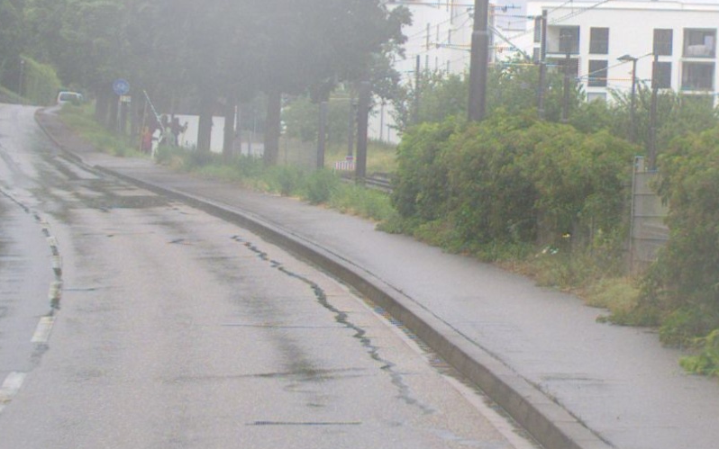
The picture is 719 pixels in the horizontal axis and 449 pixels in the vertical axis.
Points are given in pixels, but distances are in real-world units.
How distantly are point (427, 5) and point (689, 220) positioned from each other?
5090cm

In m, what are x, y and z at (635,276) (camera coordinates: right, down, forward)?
(2.61, 0.49, 29.14)

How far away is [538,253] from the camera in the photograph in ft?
111

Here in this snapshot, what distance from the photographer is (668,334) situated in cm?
2299

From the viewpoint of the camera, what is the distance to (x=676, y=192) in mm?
27796

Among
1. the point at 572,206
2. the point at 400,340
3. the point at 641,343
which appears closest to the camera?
the point at 641,343

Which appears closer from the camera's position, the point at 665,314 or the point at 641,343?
the point at 641,343

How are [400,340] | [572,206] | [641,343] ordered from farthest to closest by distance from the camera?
[572,206] > [400,340] > [641,343]

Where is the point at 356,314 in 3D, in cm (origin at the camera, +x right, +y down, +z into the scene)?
(-3, 79, 2720)

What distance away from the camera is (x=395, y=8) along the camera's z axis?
75825mm

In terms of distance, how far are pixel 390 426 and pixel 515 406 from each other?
1.38m

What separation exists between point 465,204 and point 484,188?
33cm

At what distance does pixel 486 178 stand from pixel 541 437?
22367 millimetres

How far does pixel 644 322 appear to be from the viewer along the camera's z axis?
24225 mm

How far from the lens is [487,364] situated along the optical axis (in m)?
20.9

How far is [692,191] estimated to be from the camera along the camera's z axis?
25.1 m

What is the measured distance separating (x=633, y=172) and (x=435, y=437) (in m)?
13.2

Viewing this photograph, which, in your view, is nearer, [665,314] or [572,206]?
[665,314]

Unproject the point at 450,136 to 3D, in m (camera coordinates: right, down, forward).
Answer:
(1.29, -1.25, 44.03)

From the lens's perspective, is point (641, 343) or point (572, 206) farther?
point (572, 206)

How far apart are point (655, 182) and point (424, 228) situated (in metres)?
14.6

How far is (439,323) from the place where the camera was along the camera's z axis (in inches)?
986

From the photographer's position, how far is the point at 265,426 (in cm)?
1684
